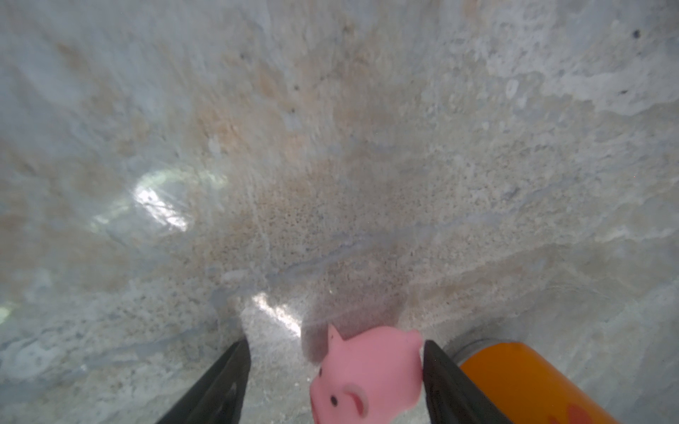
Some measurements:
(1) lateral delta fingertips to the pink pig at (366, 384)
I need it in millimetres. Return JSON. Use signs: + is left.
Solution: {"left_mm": -12}
